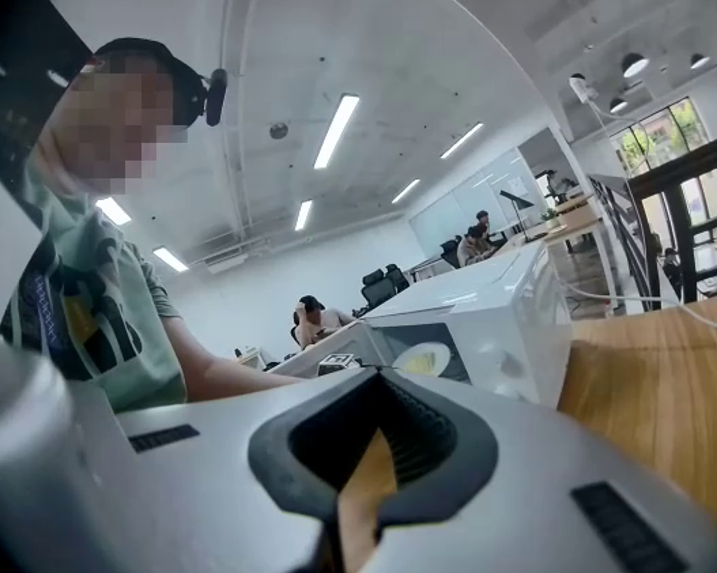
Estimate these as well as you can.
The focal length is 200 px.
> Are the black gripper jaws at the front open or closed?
Closed, with tips together
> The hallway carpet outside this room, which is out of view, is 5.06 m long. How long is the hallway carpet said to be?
5.06 m
> is point (449, 86) behind the microwave near (491, 320) depth-wise
(Y/N)
Y.
> What distance separates point (233, 315) from the camera, in m? Number only.
4.58
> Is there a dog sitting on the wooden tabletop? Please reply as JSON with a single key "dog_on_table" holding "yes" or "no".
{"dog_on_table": "no"}
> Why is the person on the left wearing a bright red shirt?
The shirt is actually pale green with a dark printed design, not bright red.
> Point (440, 240) — depth, in m? Number only.
5.68
